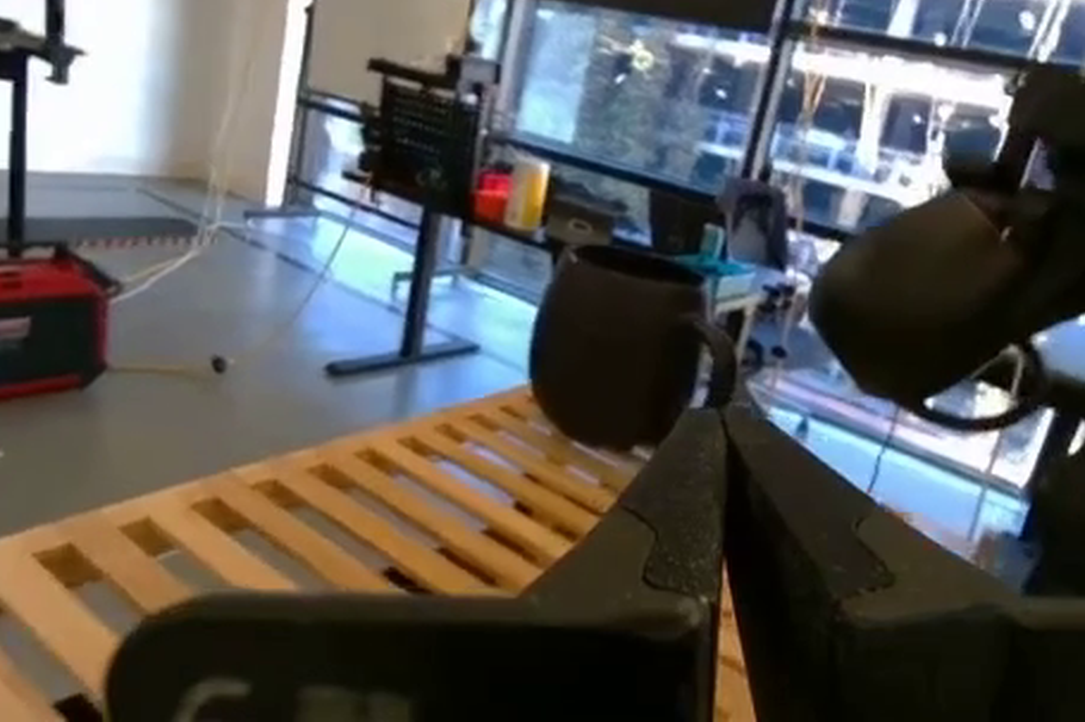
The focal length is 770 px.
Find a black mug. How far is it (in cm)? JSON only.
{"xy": [623, 332], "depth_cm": 43.4}
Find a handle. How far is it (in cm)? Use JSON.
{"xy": [718, 341], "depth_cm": 42.4}
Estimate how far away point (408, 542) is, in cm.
32.8
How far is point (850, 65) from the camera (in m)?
3.359
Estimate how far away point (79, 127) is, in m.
4.186
